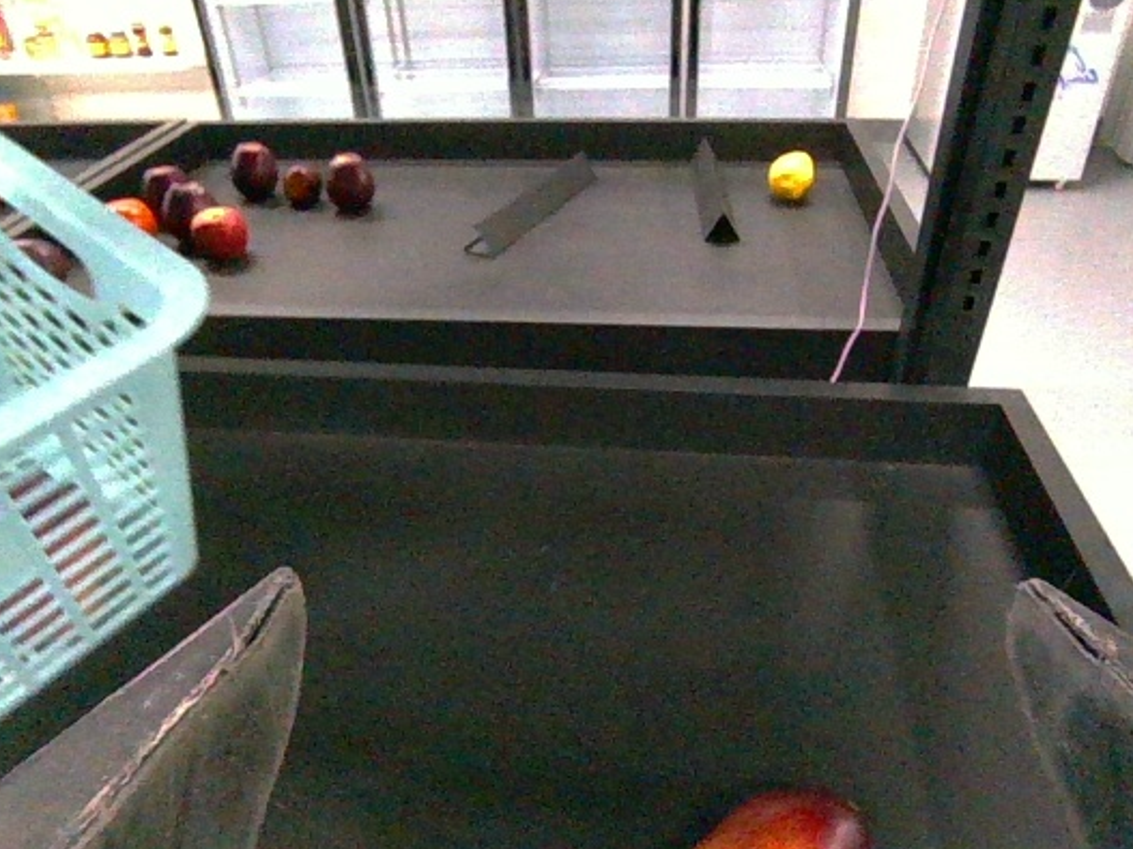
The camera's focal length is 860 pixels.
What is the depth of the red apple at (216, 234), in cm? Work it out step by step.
True size ≈ 7.1 cm
Endpoints: (192, 234), (248, 234)
Apparent size = 248 - 192 = 56 px
Depth = focal length × true size / apparent size = 860 × 7.1 / 56 = 109.0 cm
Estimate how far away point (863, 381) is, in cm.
87.6
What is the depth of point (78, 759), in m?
0.068
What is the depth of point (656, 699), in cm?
57.8
